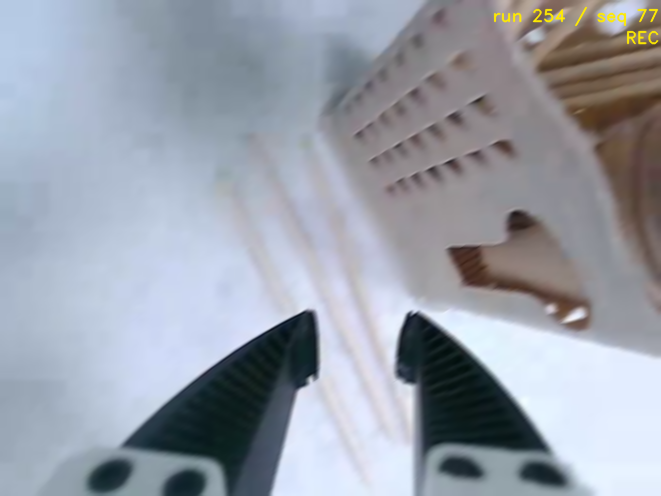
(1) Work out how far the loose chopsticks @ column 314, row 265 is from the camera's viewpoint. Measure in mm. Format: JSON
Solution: {"answer_mm": 288}
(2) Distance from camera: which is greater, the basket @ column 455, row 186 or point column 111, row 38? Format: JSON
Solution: {"answer": "point column 111, row 38"}
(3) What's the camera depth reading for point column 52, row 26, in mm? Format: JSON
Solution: {"answer_mm": 246}
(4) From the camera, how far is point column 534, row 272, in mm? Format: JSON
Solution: {"answer_mm": 196}
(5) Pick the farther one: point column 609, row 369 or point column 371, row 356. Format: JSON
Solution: {"answer": "point column 609, row 369"}
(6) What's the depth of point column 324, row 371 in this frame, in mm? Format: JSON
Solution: {"answer_mm": 288}
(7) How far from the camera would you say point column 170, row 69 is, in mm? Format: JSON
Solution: {"answer_mm": 265}
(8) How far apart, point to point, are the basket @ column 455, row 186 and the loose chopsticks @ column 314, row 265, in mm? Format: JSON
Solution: {"answer_mm": 113}
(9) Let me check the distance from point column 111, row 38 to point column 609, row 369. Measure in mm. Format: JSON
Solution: {"answer_mm": 410}
